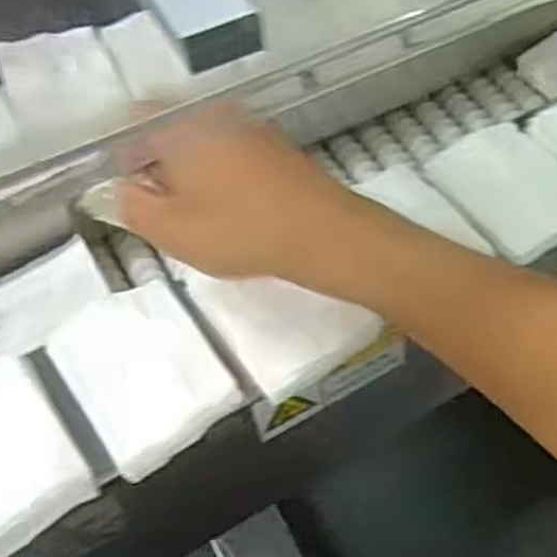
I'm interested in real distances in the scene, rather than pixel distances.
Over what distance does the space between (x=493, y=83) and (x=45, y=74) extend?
0.359 metres

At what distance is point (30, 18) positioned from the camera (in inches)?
27.54

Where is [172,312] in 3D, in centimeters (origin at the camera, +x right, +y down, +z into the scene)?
(-5.8, 1.9, 46.5)

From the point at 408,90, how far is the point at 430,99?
0.065 ft

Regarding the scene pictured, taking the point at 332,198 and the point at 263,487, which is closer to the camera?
the point at 332,198

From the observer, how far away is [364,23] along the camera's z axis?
0.604m

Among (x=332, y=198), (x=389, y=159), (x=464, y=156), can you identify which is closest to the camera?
(x=332, y=198)

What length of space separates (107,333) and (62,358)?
0.095 ft

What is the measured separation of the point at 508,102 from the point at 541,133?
0.138 meters

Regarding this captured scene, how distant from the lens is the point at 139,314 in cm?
46.7

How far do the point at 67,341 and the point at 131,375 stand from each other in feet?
0.159

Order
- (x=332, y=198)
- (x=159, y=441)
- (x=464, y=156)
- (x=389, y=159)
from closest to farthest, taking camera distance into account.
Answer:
1. (x=332, y=198)
2. (x=159, y=441)
3. (x=464, y=156)
4. (x=389, y=159)

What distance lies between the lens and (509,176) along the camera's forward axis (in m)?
0.521

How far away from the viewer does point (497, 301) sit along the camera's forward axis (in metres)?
0.352

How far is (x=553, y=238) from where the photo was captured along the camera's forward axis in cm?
48.5

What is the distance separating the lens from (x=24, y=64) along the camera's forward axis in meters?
0.583

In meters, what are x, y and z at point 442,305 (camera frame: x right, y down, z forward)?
(0.074, 0.012, 0.357)

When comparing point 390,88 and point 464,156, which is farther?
point 390,88

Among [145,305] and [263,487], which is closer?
[145,305]

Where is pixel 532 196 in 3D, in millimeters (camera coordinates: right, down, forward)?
(166, -53, 510)

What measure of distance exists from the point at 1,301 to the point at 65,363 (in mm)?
123

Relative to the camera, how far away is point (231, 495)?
2.203 feet

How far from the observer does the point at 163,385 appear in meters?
0.440
